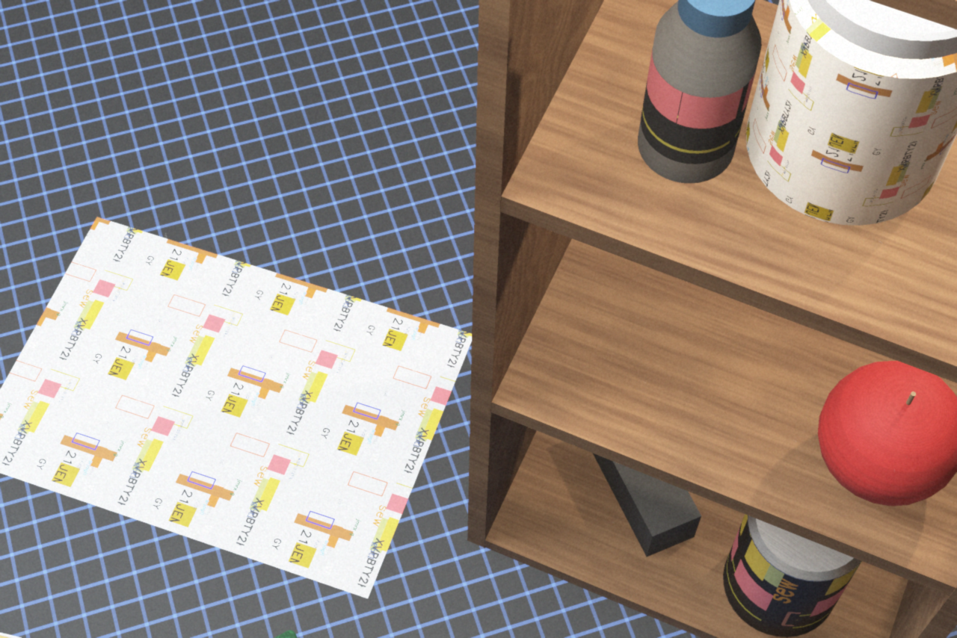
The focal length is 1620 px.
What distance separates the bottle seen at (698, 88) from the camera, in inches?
26.0 in.
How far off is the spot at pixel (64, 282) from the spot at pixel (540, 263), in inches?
17.7 in.
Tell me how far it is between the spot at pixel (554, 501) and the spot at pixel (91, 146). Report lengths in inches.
17.9 in.
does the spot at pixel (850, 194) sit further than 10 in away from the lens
Yes.
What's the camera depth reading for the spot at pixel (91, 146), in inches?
48.5 in.
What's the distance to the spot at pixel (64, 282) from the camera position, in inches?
46.2 in.
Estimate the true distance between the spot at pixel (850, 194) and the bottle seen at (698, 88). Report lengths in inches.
3.2 in.
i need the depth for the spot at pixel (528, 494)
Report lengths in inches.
42.6 in.
